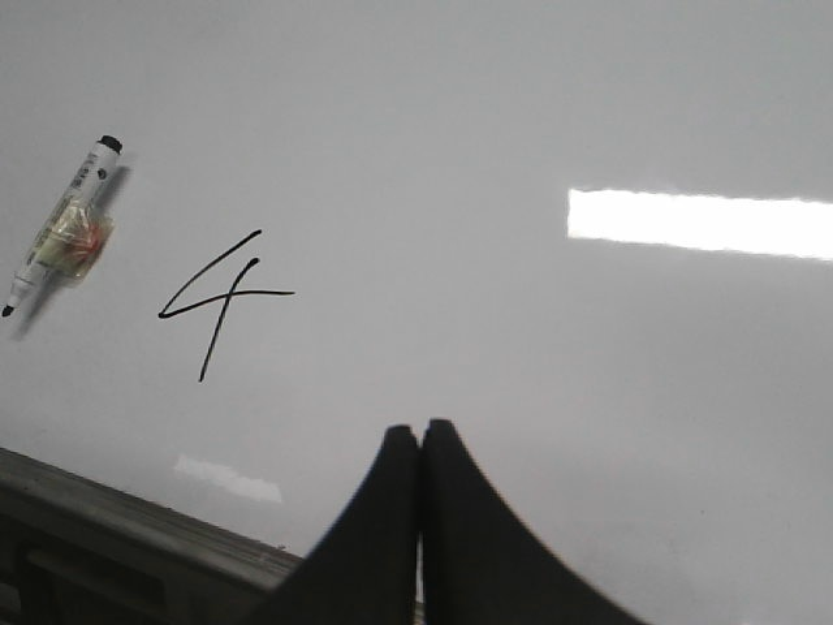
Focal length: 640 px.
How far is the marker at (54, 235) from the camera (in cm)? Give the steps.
True size: about 13.5 cm
Opposite edges: (7, 315), (114, 138)
Size in the image = sqrt((114 - 7)^2 + (315 - 138)^2) = 207 px
Depth = focal length * true size / size in the image = 640 * 13.5 / 207 = 41.7 cm
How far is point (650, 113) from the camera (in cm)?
32.8
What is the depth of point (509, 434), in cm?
29.7
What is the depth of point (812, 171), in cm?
29.1
